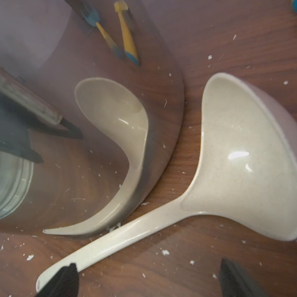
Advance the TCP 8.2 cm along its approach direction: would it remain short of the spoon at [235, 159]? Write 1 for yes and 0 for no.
0
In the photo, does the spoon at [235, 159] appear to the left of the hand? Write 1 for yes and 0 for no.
0
